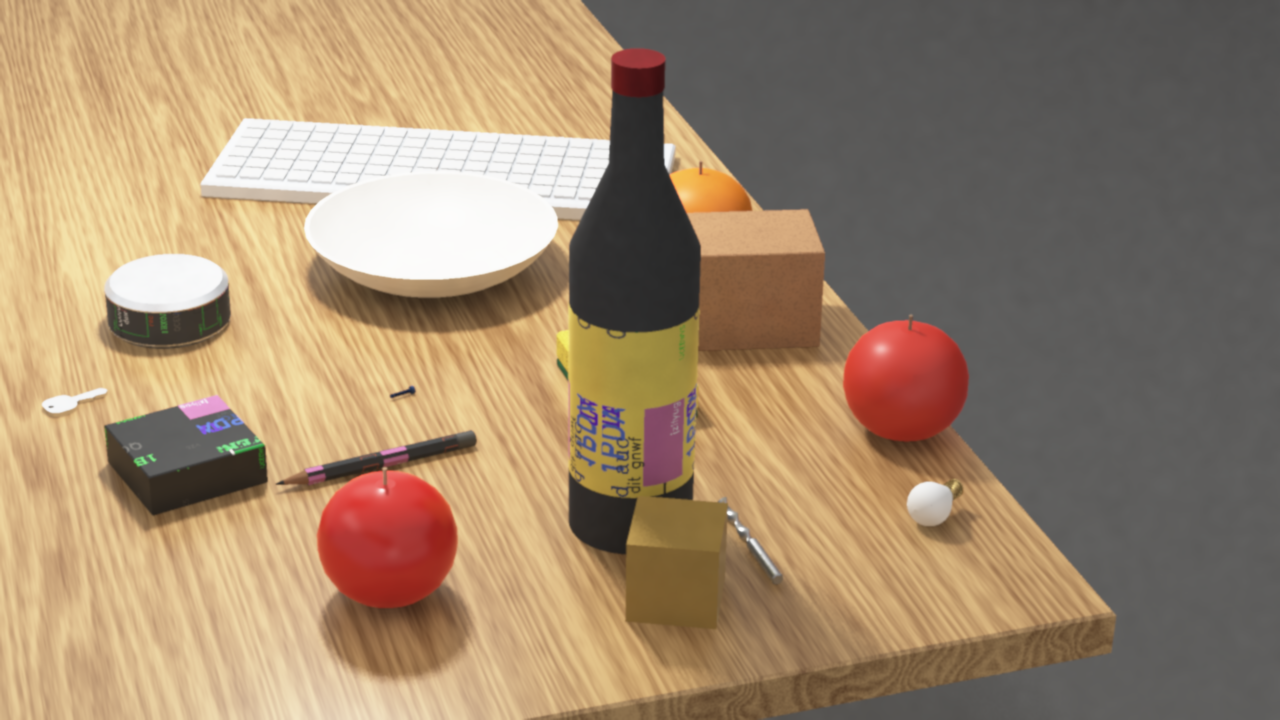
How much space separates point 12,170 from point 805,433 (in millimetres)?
727

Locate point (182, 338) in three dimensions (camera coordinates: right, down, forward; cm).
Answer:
(-31.4, -1.5, 163.9)

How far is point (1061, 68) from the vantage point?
13.493ft

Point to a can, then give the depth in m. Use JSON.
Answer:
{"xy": [167, 301], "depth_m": 1.630}

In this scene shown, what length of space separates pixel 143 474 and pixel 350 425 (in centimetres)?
15.7

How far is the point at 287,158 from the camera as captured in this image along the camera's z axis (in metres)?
1.89

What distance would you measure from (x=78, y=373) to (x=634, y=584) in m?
0.47

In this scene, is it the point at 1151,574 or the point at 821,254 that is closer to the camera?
the point at 821,254

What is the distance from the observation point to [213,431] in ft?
4.89

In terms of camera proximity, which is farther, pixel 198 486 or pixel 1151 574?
pixel 1151 574

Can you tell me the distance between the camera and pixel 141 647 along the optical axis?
1336mm

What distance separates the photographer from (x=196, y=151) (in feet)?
6.37

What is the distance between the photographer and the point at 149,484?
4.738 feet

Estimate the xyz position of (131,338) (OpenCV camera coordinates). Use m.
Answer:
(-0.349, -0.015, 1.641)

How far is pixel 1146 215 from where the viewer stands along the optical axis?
358.9 centimetres

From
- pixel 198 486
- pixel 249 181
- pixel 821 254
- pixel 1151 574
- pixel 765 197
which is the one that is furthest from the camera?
pixel 765 197

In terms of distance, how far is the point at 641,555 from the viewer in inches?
52.86

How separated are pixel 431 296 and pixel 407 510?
377 mm
